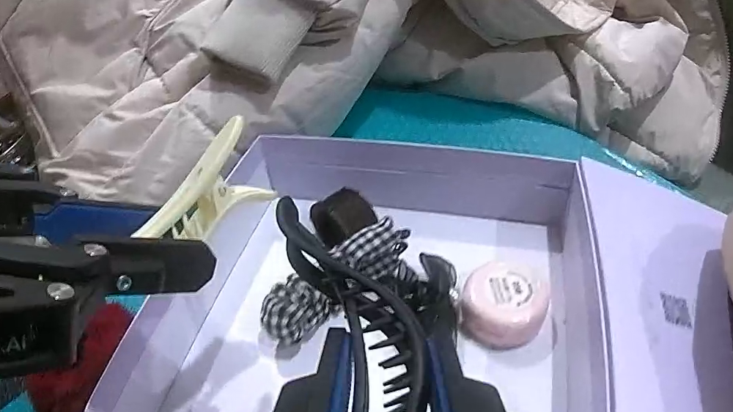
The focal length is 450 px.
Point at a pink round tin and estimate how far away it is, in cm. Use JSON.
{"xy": [507, 304], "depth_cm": 23.7}
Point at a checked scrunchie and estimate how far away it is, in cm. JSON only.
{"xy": [302, 304], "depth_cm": 23.7}
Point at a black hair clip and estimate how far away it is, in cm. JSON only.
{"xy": [394, 339], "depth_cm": 12.2}
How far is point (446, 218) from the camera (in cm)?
32.1
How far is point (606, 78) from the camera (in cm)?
31.7
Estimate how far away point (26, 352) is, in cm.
6.9
